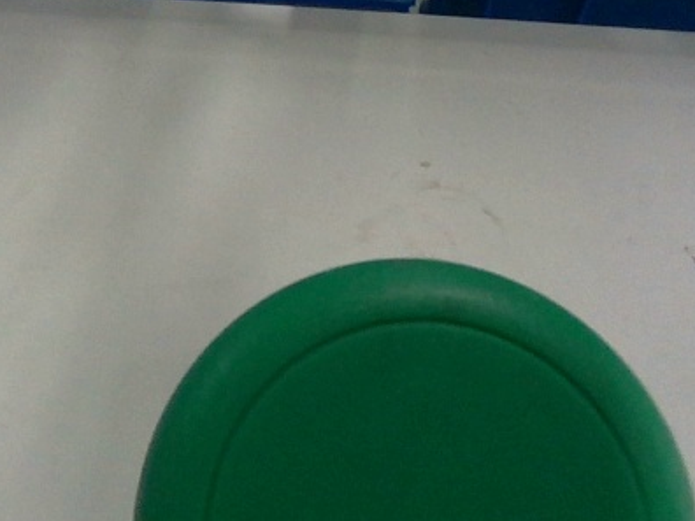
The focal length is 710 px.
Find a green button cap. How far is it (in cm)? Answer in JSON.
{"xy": [413, 486], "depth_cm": 6.6}
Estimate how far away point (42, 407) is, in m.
0.312
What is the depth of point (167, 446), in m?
0.071
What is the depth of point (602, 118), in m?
0.451
